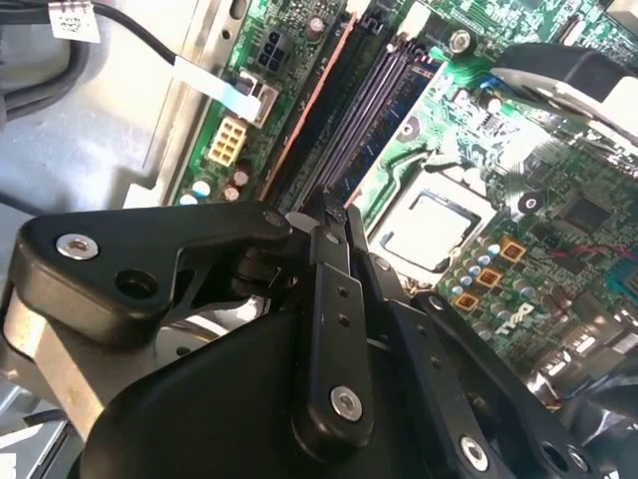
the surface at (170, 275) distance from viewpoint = 0.075 meters.
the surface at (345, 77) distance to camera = 0.157 meters.
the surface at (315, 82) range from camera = 0.144 meters.
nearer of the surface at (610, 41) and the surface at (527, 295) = The surface at (610, 41).
